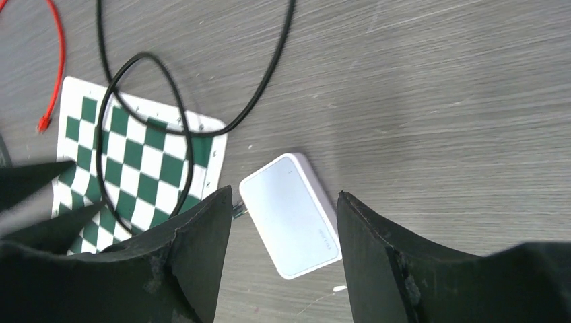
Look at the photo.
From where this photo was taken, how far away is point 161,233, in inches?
about 3.5 inches

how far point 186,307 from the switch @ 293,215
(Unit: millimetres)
about 182 millimetres

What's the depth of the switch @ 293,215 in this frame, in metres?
about 0.262 metres

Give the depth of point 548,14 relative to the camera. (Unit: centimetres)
about 19.2 centimetres

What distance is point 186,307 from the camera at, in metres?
about 0.084 metres

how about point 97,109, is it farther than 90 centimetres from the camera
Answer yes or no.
no

